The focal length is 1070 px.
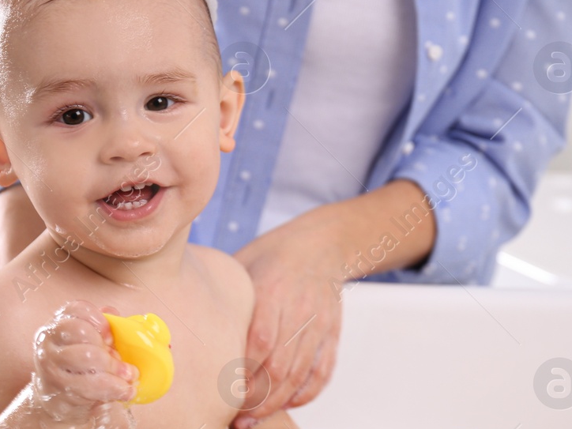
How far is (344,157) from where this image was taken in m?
1.12

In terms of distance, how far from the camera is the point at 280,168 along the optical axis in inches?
44.0

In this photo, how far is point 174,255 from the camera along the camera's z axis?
83cm

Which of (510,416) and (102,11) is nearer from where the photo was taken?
(102,11)

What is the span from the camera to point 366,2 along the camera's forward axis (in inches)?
42.0

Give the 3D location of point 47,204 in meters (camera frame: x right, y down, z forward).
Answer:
(-0.15, -0.01, 0.72)

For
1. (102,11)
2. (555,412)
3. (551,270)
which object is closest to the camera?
(102,11)

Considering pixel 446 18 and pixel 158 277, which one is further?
pixel 446 18

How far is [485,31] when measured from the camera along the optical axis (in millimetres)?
1100

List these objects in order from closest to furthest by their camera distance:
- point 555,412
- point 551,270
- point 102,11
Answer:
point 102,11 → point 555,412 → point 551,270

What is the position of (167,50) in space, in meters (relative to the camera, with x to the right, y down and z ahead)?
(-0.08, -0.11, 0.73)

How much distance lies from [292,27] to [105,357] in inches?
21.2

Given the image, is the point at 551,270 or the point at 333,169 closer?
the point at 333,169

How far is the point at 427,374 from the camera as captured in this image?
105 centimetres

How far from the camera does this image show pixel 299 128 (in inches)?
43.5

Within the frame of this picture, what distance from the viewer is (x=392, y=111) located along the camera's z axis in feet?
3.61

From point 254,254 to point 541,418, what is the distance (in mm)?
314

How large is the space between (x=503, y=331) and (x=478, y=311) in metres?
0.03

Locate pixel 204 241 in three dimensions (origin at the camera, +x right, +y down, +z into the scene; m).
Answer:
(-0.08, 0.03, 1.10)

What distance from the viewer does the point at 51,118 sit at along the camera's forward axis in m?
0.70

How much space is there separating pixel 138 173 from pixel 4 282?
4.8 inches

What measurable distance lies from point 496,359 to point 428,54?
303mm

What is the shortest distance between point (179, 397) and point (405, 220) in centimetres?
33
